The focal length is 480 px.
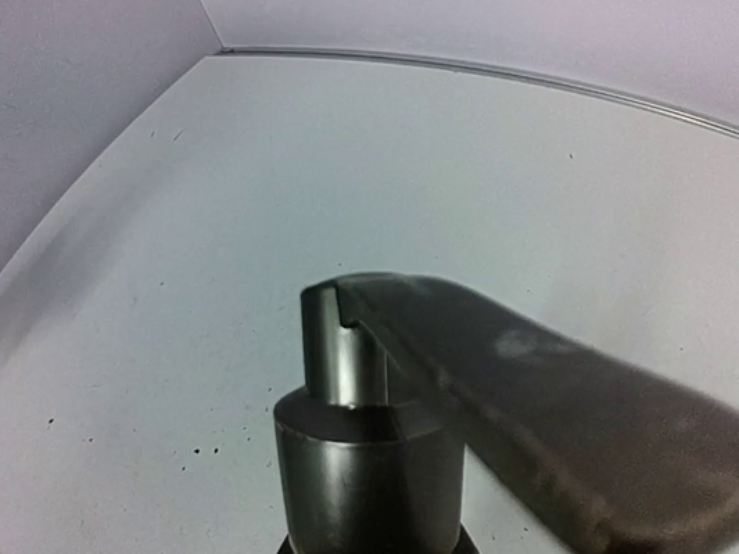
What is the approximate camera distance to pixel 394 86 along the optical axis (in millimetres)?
521

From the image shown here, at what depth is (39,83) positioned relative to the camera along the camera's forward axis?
1.774ft

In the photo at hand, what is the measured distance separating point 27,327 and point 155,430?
27.4 cm

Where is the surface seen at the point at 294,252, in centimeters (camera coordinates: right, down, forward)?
(-6.5, -2.1, 41.0)

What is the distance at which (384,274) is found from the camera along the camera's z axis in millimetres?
370

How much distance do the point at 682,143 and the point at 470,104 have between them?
0.218 meters

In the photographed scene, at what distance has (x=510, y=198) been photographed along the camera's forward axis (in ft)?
1.254

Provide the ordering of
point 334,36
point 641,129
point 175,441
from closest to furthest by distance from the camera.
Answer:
point 175,441
point 641,129
point 334,36

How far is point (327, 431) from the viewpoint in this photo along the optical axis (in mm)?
67

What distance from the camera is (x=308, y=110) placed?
1.766ft

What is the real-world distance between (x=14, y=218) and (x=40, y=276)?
15.3 cm

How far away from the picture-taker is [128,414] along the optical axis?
1.176 feet

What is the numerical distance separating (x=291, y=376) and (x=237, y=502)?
0.100 metres

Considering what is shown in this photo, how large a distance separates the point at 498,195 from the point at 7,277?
0.643m

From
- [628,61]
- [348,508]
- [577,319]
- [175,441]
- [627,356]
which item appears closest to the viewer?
[348,508]

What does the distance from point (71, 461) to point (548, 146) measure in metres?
0.517

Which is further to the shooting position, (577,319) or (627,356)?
(577,319)

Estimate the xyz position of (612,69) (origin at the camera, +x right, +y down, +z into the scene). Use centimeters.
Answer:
(26.0, -22.6, 43.9)

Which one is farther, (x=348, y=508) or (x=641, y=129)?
(x=641, y=129)

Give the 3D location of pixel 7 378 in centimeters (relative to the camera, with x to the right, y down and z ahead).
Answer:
(-41.2, 11.1, 42.8)

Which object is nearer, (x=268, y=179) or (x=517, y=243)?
(x=517, y=243)

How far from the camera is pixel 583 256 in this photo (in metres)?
0.334

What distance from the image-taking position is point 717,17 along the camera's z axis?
0.318 metres
